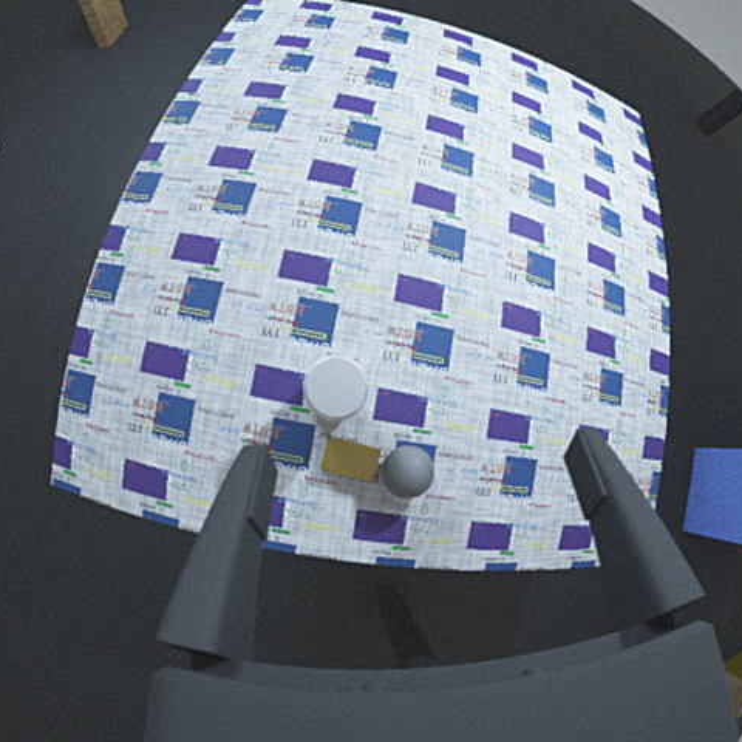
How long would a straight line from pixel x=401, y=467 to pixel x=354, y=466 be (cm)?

6.4 cm

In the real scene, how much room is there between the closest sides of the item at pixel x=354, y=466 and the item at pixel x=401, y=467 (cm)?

0.6 cm

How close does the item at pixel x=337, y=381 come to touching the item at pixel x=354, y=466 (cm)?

2.0 cm

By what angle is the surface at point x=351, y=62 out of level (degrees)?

0 degrees

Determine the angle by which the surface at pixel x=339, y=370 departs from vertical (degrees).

90 degrees

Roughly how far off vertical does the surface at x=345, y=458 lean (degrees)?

90 degrees

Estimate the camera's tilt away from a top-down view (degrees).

10 degrees

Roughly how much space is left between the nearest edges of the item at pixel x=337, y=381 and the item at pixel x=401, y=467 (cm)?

6.9 cm

